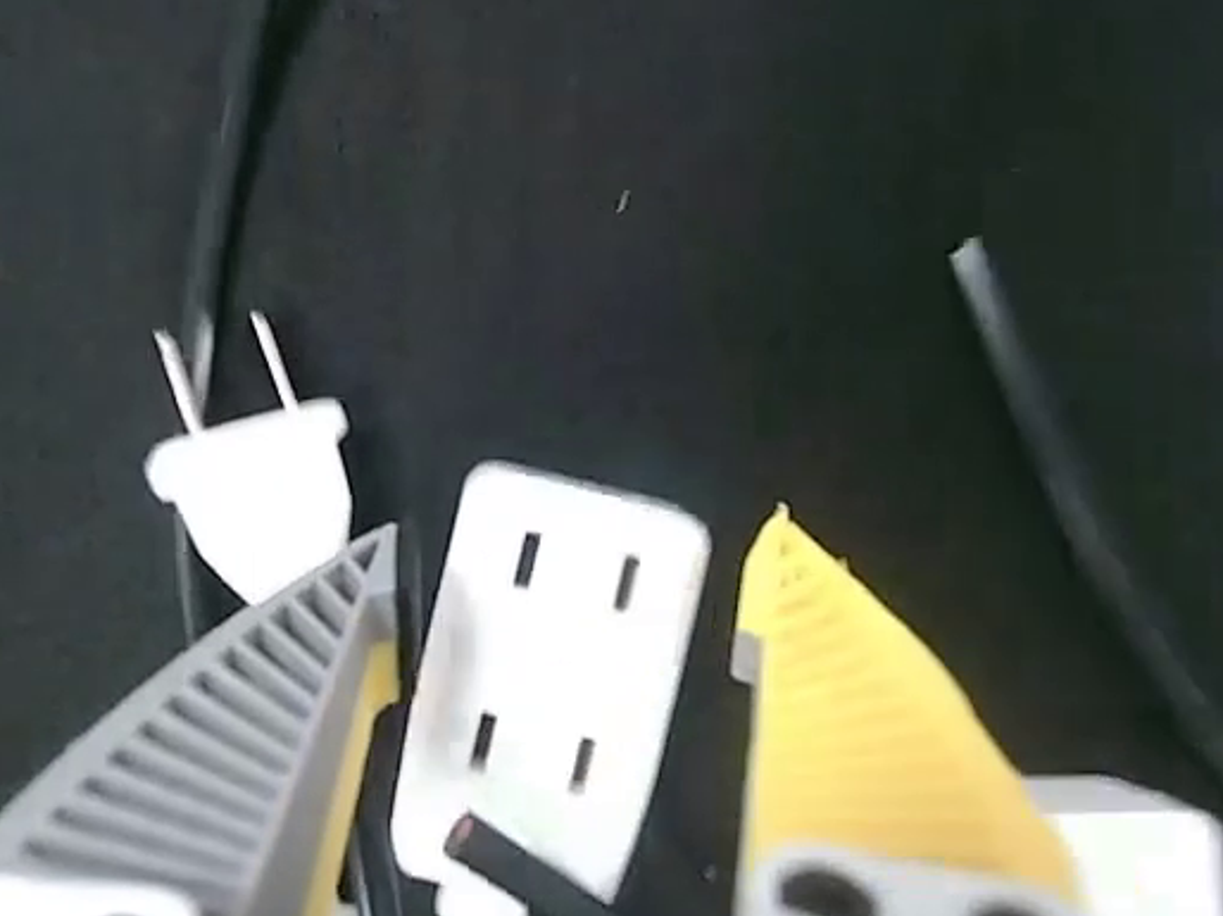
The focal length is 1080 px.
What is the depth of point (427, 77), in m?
0.139
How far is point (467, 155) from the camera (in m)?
0.139
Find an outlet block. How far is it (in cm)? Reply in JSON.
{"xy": [548, 700], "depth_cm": 13.7}
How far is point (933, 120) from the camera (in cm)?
14.2
